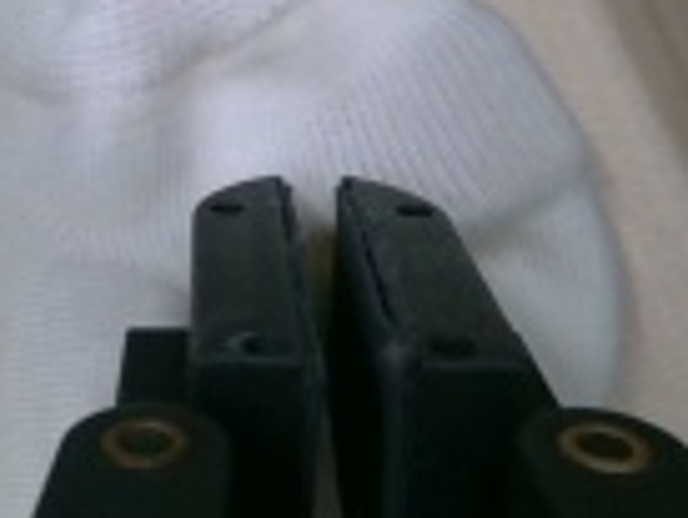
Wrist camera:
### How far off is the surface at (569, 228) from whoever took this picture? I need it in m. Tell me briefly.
0.114 meters.

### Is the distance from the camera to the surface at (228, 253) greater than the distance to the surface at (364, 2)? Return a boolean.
False

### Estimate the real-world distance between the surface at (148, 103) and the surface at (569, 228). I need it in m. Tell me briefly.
0.044 meters or so.

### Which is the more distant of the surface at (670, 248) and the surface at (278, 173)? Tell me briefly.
It's the surface at (670, 248).

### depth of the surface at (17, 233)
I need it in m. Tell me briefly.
It's 0.111 meters away.

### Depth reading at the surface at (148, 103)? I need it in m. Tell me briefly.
Close to 0.109 meters.

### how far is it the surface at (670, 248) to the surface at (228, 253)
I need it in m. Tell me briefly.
Approximately 0.053 meters.

